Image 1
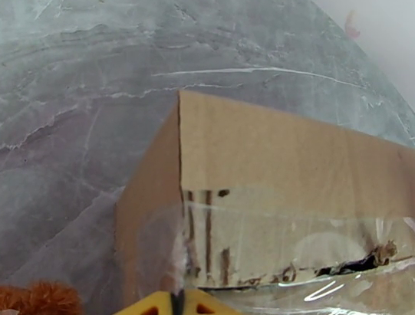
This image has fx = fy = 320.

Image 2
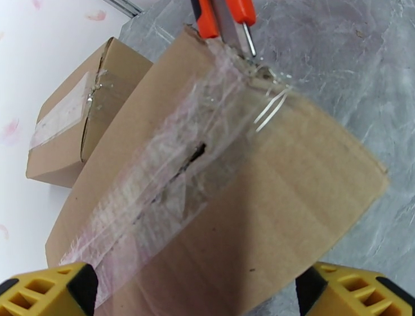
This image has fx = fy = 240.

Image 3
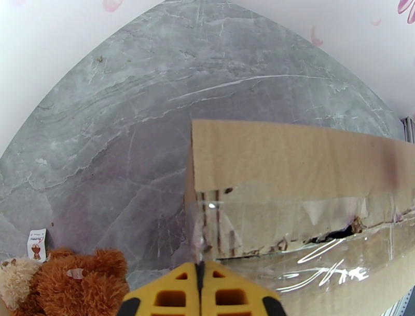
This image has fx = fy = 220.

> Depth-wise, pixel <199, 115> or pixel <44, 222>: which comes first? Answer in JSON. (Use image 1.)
{"value": "pixel <199, 115>"}
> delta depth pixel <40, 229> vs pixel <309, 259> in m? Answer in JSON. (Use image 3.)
{"value_m": 0.118}
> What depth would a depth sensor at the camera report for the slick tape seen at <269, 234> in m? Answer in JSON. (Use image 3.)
{"value_m": 0.093}
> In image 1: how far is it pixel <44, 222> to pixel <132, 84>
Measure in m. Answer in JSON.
{"value_m": 0.149}
